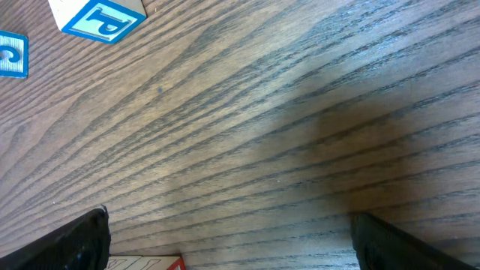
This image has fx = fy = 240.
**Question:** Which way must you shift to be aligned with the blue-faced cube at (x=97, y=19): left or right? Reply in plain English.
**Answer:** Left.

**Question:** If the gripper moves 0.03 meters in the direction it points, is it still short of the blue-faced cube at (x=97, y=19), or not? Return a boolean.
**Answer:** True

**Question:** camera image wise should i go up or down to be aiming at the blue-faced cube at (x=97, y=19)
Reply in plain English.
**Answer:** Up in the wrist-cam view.

